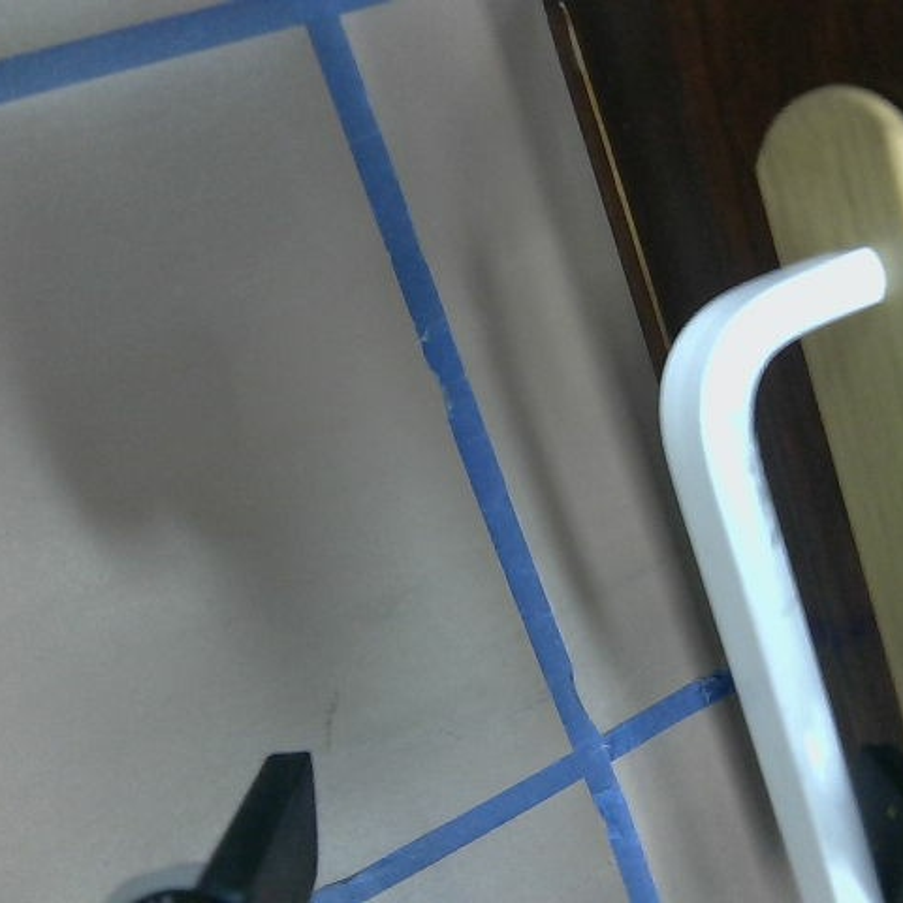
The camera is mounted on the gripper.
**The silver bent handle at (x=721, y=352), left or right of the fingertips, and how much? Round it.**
2 cm to the right

